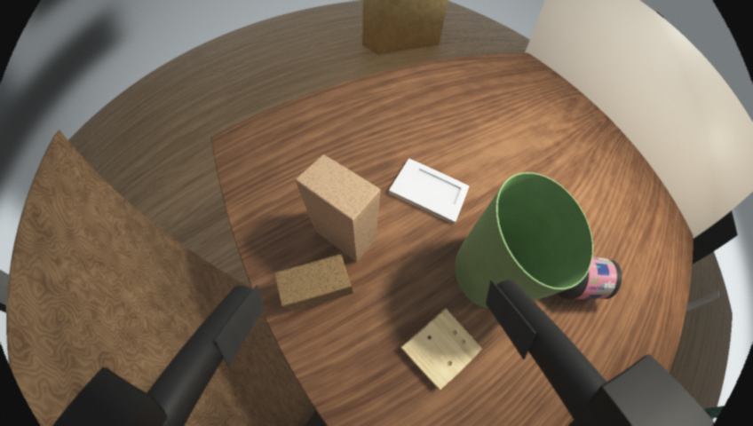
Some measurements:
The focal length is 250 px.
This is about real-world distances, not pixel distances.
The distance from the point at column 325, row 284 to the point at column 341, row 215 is 7.7cm.
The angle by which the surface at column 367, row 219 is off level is 90°.
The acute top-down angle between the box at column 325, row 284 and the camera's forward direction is 66°.
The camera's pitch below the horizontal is 61°.
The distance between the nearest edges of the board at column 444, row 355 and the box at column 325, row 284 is 7.8cm.
